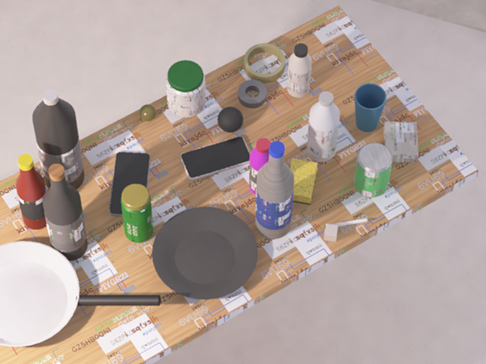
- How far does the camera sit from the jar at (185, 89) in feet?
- 11.1 ft
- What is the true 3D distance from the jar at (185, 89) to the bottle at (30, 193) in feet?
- 1.4 ft
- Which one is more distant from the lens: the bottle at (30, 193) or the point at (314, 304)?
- the point at (314, 304)
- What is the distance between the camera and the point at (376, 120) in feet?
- 11.2 ft
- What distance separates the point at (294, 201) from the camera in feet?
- 11.0 ft
